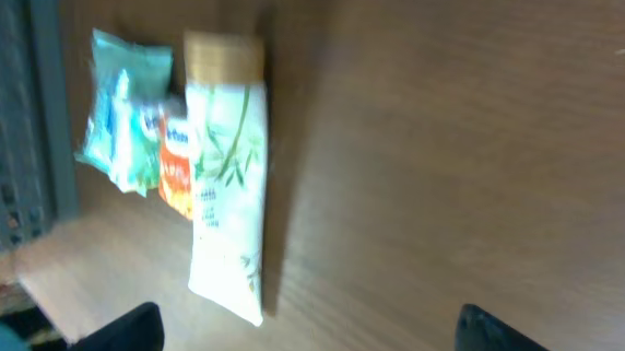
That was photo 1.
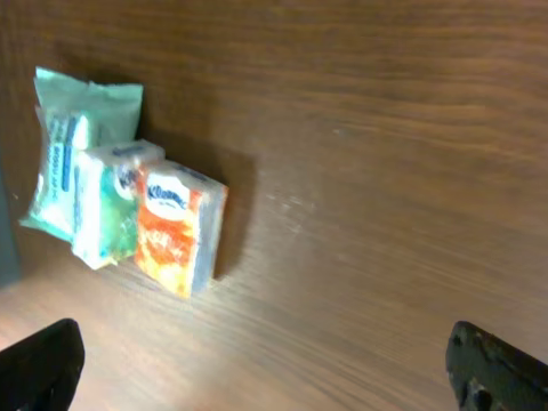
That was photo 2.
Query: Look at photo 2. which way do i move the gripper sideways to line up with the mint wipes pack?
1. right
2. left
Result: 2
